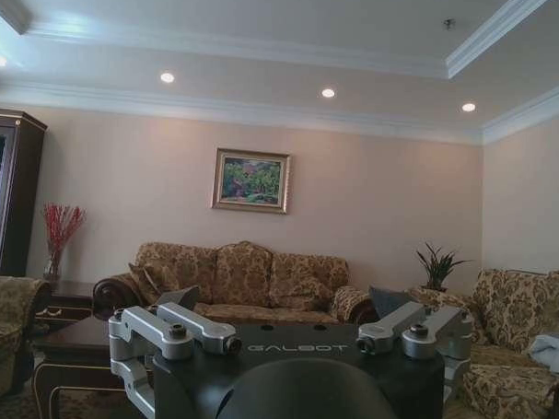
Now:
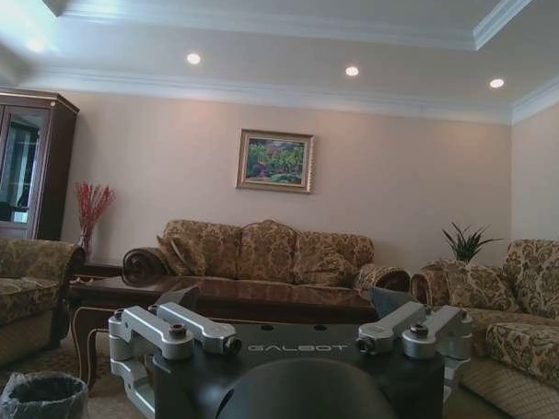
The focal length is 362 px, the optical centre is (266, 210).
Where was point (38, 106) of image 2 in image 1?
[2, 124]
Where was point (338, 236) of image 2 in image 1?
[314, 258]
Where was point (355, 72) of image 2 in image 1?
[332, 94]
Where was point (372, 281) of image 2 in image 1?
[347, 308]
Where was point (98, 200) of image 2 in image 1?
[68, 222]
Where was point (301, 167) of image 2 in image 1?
[277, 186]
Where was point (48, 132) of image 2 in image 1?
[13, 152]
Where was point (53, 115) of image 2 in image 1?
[19, 134]
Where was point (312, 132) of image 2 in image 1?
[289, 151]
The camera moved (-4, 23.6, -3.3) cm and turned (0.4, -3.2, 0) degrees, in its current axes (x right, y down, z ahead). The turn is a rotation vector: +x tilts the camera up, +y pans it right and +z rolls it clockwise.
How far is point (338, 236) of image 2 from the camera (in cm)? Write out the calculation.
Same point in image 1: (314, 258)
Lens distortion: small
Corrected for the turn = (314, 258) rotated by (-0.4, 3.2, 0) degrees = (335, 261)
Shift in y = 261 - 236 = 25 px
Pixels from centre = 261 - 210 = 51 px
Depth = (focal length * move down - pixels from centre * move ahead) / shift = (362 * 23.6 - 51 * (-3.3)) / 25 = (8543.2 - (-168.3)) / 25 = 8711.5 / 25 = 348.5 cm
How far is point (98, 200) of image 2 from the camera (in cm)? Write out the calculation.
Same point in image 1: (68, 222)
Lens distortion: small
Corrected for the turn = (68, 222) rotated by (-0.4, 3.2, 0) degrees = (93, 224)
Shift in y = 224 - 200 = 24 px
Pixels from centre = 224 - 210 = 14 px
Depth = (focal length * move down - pixels from centre * move ahead) / shift = (362 * 23.6 - 14 * (-3.3)) / 24 = (8543.2 - (-46.2)) / 24 = 8589.4 / 24 = 357.9 cm
